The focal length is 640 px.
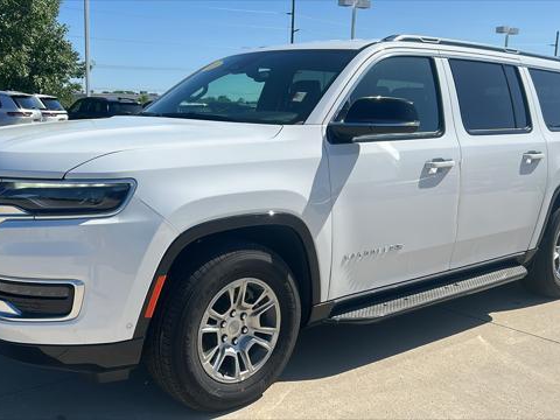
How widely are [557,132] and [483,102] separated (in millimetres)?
967

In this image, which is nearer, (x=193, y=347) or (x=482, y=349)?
(x=193, y=347)

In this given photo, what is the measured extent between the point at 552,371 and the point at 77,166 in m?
3.14

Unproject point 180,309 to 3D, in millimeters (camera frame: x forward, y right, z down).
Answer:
(3017, -471, 471)

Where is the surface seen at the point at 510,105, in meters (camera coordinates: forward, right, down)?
(4.86, 1.73, -0.79)

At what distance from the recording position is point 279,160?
3302 millimetres

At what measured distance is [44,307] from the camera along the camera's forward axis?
278 cm

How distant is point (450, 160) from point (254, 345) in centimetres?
174

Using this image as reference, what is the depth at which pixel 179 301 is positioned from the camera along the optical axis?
3.01 meters

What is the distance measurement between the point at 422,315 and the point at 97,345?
117 inches

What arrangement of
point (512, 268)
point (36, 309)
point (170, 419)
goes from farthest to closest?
1. point (512, 268)
2. point (170, 419)
3. point (36, 309)

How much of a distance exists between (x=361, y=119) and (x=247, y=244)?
3.09 ft

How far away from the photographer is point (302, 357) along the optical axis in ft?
13.6

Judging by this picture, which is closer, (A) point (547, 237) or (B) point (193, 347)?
(B) point (193, 347)

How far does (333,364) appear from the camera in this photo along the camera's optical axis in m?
4.06

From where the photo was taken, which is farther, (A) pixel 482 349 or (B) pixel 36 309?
(A) pixel 482 349

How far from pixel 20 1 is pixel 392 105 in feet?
81.1

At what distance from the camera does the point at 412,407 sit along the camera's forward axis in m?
3.49

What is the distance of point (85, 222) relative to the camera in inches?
107

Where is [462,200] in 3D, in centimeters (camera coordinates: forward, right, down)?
(425, 120, -7)

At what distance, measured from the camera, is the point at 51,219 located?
8.91 feet

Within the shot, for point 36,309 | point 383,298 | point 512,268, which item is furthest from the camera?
point 512,268

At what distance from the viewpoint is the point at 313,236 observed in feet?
11.3
